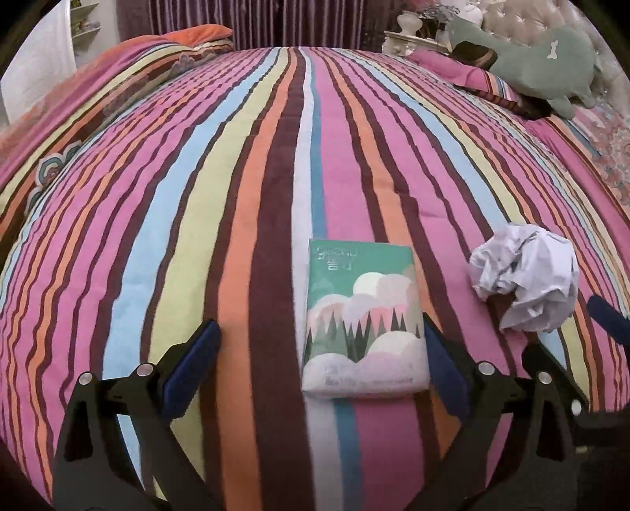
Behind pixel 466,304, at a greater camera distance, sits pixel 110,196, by 43 mm.
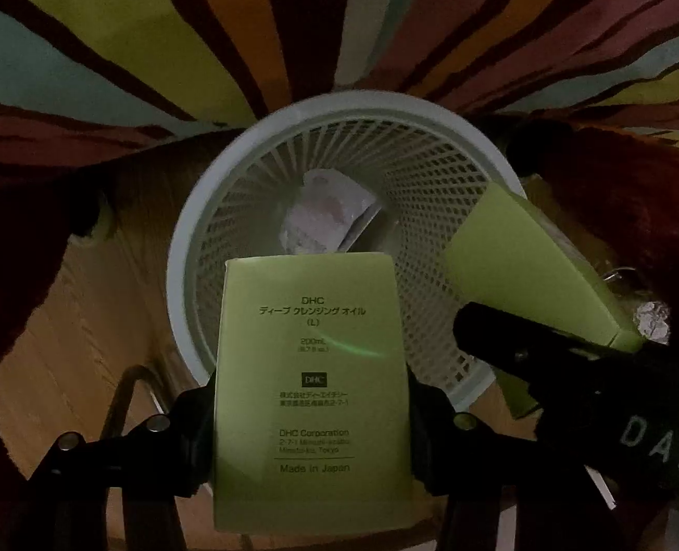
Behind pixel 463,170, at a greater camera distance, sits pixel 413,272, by 151 mm.
